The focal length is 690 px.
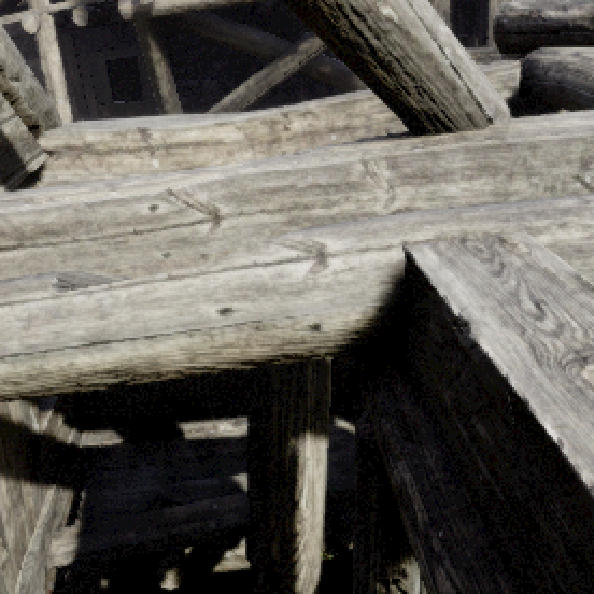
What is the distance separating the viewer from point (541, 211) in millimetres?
2396

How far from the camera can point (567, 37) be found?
646 centimetres

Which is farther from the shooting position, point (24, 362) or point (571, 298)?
point (24, 362)

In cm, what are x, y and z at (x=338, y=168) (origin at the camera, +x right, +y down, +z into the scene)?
(19, -62, 371)

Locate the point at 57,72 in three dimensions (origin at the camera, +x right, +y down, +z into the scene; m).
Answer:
(-4.79, -4.32, 13.88)

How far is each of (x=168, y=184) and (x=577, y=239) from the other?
2.14 m

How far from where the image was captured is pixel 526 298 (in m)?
1.93

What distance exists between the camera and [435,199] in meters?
3.81

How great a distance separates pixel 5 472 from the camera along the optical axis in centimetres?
474

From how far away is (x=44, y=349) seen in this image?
2.19 metres

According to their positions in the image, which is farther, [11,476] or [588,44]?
[588,44]

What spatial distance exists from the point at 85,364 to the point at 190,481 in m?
4.30

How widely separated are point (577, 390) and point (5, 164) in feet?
14.6

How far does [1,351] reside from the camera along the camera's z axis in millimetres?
2181

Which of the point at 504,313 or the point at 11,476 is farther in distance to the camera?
the point at 11,476

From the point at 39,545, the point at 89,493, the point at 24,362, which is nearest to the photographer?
the point at 24,362

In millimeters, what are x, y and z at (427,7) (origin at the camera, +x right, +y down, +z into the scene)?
(578, -1312, 3541)

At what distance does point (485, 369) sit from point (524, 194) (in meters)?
2.35

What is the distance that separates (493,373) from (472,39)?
673 inches

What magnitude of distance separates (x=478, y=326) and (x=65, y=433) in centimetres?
561

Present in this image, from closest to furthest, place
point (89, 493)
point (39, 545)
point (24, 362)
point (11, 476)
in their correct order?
point (24, 362)
point (11, 476)
point (39, 545)
point (89, 493)

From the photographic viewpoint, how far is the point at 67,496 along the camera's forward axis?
6380 millimetres

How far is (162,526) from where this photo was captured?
5.66m
